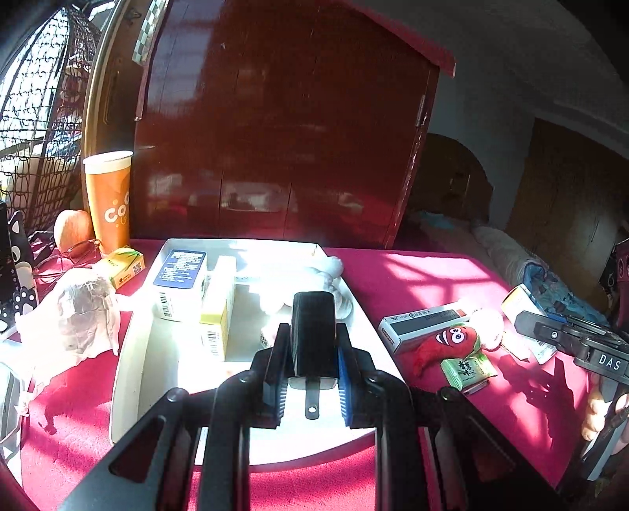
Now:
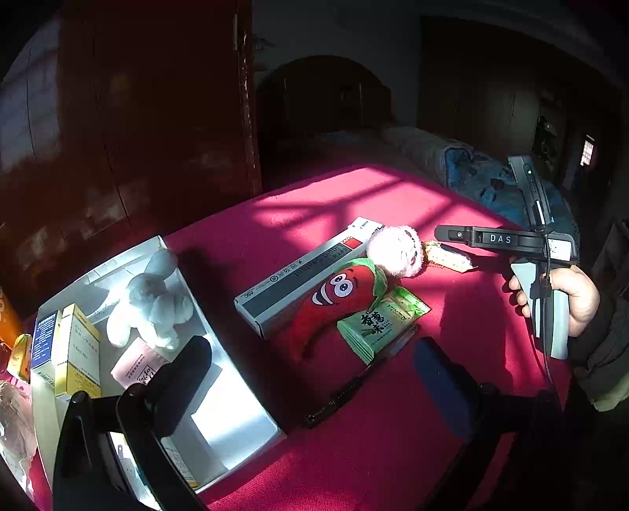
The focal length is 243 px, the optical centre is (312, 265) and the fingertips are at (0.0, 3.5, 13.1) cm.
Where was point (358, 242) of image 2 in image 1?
[464, 313]
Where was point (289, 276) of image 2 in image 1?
[422, 317]
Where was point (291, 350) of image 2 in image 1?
[414, 366]
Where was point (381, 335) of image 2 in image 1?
[468, 377]
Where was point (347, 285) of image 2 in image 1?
[460, 336]
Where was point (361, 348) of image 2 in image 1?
[454, 381]
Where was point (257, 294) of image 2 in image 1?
[400, 321]
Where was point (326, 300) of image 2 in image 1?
[445, 341]
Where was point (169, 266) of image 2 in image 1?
[337, 273]
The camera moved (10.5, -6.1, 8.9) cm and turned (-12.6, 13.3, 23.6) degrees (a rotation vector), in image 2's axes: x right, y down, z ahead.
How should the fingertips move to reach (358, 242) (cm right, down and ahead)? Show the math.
In image 1: (464, 313)
Lens distortion: too large to triangulate
Depth by eye ≈ 29.8 cm
Right of the camera = (x - centre x) · depth / focal length = (358 - 312) · 29.8 / 243 = 5.6 cm
Down from the camera = (y - centre y) · depth / focal length = (242 - 265) · 29.8 / 243 = -2.8 cm
Offset = (right, down, depth) - fingertips = (5.6, -2.8, 29.8) - (0.0, 3.5, 13.1) = (5.6, -6.3, 16.7) cm
If I closed now, would that point be between the fingertips? no
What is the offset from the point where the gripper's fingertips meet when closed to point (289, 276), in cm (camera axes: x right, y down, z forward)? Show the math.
In image 1: (422, 317)
Lens distortion: too large to triangulate
Depth by eye ≈ 25.4 cm
Right of the camera = (x - centre x) · depth / focal length = (289 - 312) · 25.4 / 243 = -2.4 cm
Down from the camera = (y - centre y) · depth / focal length = (276 - 265) · 25.4 / 243 = 1.1 cm
Offset = (right, down, depth) - fingertips = (-2.4, 1.1, 25.4) - (0.0, 3.5, 13.1) = (-2.4, -2.4, 12.3) cm
If I closed now, would that point be between the fingertips? no
